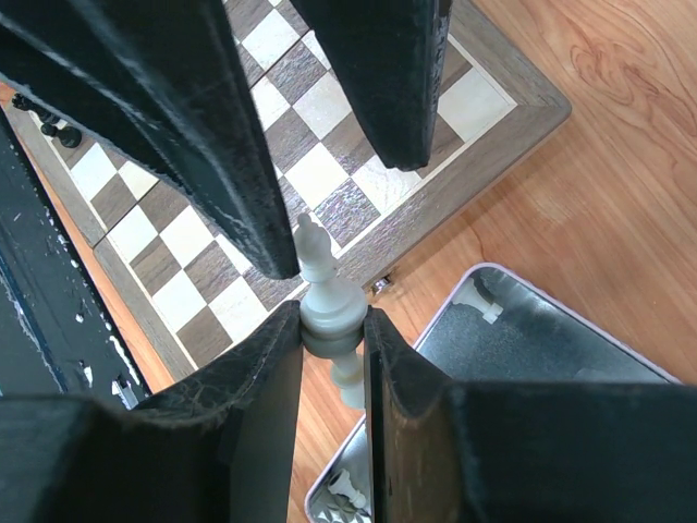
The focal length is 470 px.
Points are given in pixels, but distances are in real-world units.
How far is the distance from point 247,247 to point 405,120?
0.158 ft

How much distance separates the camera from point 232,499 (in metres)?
0.066

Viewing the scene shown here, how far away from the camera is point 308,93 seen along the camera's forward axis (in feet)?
0.937

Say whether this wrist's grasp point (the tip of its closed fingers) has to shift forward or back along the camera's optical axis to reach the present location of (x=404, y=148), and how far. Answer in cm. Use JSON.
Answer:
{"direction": "back", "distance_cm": 3.0}

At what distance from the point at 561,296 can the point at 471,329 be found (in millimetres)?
54

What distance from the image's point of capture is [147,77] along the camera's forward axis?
0.059 meters

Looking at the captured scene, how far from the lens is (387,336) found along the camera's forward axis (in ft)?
0.371

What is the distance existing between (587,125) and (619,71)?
0.112 ft

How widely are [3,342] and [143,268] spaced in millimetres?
168

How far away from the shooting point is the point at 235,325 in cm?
29.6

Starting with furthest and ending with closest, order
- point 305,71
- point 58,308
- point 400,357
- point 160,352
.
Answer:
point 58,308, point 160,352, point 305,71, point 400,357

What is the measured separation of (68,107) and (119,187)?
0.255 metres

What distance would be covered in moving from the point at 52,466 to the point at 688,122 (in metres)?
0.312

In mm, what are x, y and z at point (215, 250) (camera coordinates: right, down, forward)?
(-86, -7, 301)

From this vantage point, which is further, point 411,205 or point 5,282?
point 5,282

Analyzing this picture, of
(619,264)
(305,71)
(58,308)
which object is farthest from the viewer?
(58,308)

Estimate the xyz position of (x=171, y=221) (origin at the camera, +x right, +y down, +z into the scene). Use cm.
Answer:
(-11.7, -2.6, 31.1)

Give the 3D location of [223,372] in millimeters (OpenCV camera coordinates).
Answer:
(-24, 21, 90)

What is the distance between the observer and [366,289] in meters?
0.277

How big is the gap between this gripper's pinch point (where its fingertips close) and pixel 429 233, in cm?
13.0

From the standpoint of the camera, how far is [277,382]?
99 mm

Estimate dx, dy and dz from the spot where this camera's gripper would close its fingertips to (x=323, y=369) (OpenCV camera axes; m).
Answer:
(-0.011, 0.053, 0.156)

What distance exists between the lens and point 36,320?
14.70 inches

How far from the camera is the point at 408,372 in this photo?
0.090m

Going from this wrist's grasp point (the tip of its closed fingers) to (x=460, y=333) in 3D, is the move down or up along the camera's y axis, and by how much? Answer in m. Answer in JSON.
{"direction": "down", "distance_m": 0.026}

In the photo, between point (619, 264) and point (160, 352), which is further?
point (160, 352)
